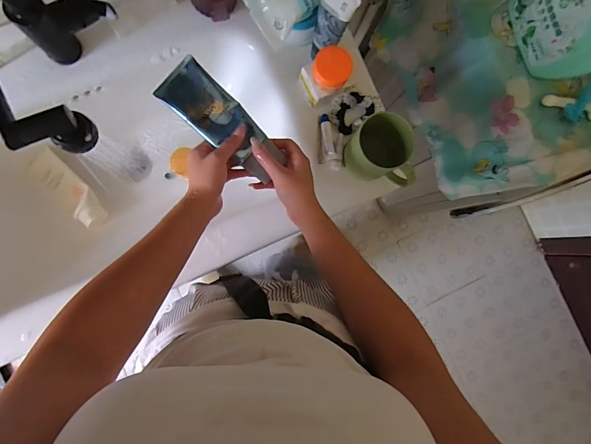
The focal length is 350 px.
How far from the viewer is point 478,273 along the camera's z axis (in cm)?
153.8

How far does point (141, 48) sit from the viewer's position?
22.59 inches

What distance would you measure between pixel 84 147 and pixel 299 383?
1.236ft

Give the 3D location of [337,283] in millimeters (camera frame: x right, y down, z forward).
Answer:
(54, 79, 448)

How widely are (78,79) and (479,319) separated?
160.1cm

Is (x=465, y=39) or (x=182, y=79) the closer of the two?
(x=182, y=79)

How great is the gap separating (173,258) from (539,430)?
5.733ft

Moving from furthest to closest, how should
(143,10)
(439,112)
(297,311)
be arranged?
(439,112)
(143,10)
(297,311)

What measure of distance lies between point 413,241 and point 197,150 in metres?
1.23

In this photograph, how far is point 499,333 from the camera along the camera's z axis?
59.23 inches

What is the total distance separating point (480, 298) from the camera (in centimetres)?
150.8

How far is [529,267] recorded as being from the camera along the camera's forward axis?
61.77 inches

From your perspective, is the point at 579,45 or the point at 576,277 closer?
the point at 579,45

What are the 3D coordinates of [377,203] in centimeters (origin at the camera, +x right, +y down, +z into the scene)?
(34.8, -8.0, 147.5)

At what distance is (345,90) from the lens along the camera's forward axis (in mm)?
578

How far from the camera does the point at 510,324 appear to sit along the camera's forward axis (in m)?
1.52

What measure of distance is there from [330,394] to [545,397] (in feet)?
5.78

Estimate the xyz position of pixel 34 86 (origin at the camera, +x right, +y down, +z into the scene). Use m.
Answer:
(-0.399, -0.206, 0.533)

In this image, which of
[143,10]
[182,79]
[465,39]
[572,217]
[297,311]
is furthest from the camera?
[572,217]

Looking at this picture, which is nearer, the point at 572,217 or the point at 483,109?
the point at 483,109

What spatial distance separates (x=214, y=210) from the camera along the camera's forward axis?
477 mm

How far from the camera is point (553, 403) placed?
4.889 ft

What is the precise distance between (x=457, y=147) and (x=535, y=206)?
37.92 inches
